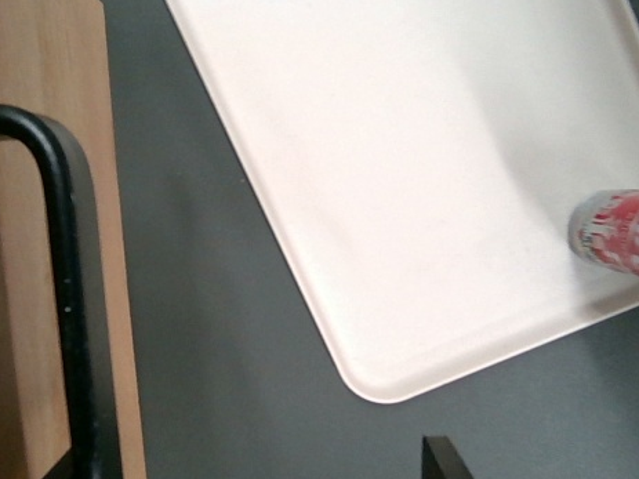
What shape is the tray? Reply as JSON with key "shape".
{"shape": "rectangle with rounded corners"}
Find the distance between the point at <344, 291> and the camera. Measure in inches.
roughly 15.3 inches
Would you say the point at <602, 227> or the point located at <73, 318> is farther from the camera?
the point at <602, 227>
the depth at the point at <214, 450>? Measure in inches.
roughly 16.0 inches
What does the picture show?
A pale tray with a red and silver cylindrical item in it sits on a dark grey surface, beside a light wood panel and a curved black bar.
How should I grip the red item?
Close the gripper gently across its rounded sides so that it isn't crushed.
